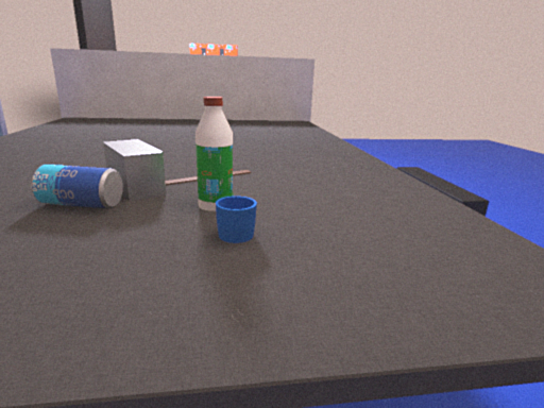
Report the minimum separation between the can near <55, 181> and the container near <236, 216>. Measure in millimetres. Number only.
196
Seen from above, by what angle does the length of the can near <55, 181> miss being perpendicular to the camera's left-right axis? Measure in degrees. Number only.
84
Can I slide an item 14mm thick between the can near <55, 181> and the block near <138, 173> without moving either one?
no
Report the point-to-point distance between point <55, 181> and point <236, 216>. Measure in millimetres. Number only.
311
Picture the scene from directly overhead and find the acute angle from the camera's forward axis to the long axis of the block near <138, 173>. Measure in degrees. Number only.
38
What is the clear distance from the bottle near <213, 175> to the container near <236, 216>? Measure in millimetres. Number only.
72
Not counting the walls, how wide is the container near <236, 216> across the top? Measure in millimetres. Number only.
50
